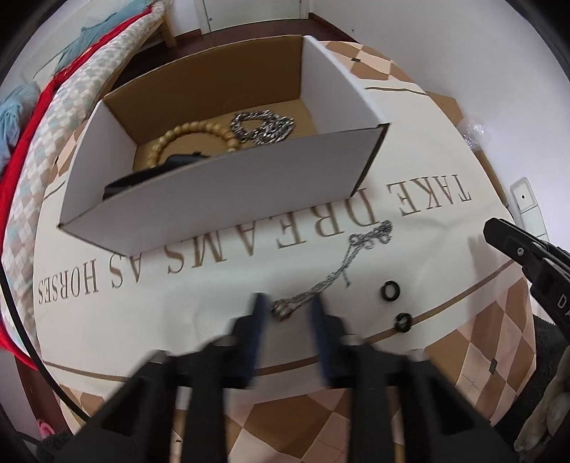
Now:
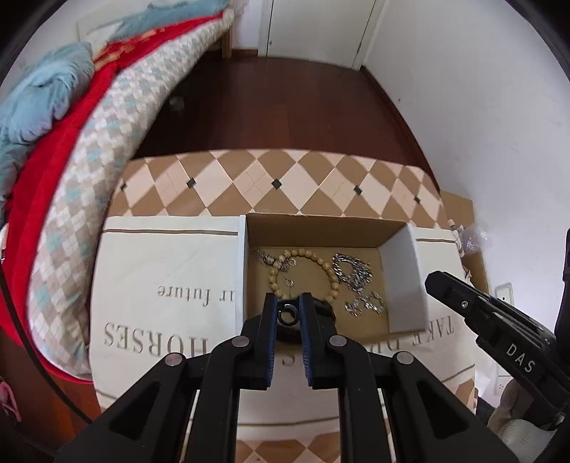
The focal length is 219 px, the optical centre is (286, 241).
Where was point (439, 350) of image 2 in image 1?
[457, 226]
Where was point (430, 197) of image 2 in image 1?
[377, 58]
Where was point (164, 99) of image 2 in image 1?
[100, 89]
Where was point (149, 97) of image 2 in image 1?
[85, 92]
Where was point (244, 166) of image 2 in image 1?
hidden
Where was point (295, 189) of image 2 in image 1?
hidden
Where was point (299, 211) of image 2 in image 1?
hidden
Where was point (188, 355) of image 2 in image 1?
[84, 287]
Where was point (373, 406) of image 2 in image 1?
on the gripper
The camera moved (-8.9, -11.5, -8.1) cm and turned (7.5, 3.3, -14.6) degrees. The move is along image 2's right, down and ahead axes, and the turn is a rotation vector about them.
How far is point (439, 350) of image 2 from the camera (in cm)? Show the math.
Match in image 1: (457, 226)
Lens distortion: too large to triangulate
Estimated depth ≈ 22.9 cm
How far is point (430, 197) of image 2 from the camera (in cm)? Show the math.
Match in image 1: (377, 58)
Lens distortion: too large to triangulate
Estimated depth ≈ 33.5 cm
